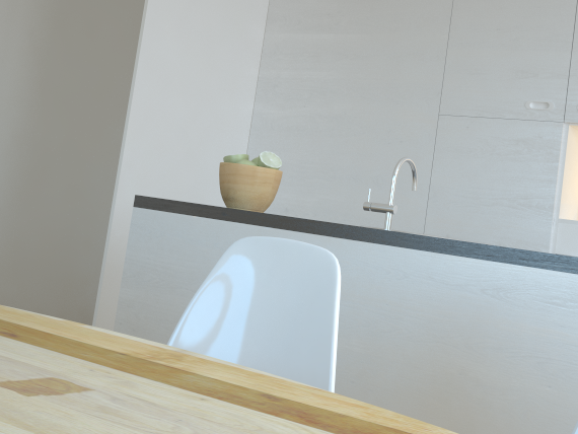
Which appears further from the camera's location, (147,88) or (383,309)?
(147,88)

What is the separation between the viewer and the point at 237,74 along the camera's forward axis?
4.77 meters

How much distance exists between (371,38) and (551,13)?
922 mm

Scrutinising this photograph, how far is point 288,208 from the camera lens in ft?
15.6

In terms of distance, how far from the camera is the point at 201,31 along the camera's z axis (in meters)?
4.47

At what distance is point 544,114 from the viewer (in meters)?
4.06

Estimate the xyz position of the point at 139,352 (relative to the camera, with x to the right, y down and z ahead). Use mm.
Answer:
(-208, 186, 1267)

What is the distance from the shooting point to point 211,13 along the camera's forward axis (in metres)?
4.51

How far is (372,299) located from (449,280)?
23 cm

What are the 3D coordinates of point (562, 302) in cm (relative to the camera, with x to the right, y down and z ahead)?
(65, 20, 218)

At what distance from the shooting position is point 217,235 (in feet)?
8.99

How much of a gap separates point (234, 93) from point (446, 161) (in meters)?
1.21

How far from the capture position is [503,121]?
416 cm

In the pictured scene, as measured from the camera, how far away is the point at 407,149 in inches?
174

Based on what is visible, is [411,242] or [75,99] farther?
[75,99]

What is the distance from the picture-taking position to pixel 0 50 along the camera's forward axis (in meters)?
5.09

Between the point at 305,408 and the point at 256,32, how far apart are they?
3998mm

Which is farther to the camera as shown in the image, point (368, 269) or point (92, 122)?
point (92, 122)

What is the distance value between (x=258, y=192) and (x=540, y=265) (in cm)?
95

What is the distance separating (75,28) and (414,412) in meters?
3.96

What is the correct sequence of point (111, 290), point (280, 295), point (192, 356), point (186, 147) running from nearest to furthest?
point (192, 356) < point (280, 295) < point (111, 290) < point (186, 147)

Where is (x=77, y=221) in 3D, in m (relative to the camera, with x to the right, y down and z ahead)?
(-1.36, 0.03, 5.78)

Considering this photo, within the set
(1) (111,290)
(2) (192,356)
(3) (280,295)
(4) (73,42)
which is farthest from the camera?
(4) (73,42)
